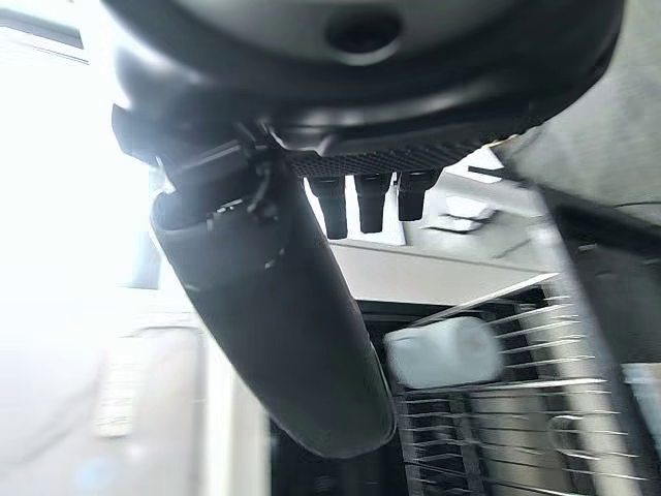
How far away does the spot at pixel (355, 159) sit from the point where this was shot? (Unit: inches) 2.9 inches
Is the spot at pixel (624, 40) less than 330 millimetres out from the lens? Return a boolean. False
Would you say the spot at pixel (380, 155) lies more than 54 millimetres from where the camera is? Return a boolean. True
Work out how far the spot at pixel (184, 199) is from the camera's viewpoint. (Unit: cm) 5.5 centimetres
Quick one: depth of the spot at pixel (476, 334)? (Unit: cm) 32.4 centimetres
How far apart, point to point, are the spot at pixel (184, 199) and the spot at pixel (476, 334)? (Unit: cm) 33.6 centimetres
